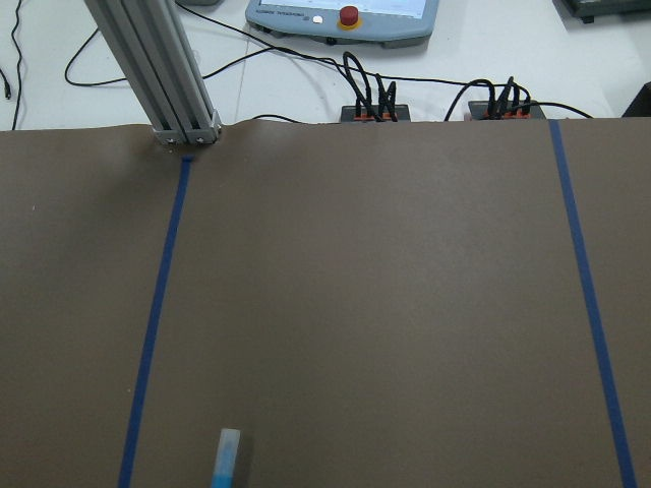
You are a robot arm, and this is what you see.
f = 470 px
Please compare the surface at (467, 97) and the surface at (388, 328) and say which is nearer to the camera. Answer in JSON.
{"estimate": "surface at (388, 328)"}
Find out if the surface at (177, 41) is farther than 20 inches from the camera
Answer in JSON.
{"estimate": false}
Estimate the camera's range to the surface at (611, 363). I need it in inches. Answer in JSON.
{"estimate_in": 15.6}
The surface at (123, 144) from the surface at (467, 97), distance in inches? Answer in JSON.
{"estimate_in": 18.2}
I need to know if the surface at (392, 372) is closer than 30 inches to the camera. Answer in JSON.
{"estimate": true}
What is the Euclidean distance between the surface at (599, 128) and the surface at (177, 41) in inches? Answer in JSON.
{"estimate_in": 17.3}
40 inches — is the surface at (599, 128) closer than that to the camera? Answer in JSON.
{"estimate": true}
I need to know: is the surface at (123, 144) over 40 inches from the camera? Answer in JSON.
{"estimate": false}
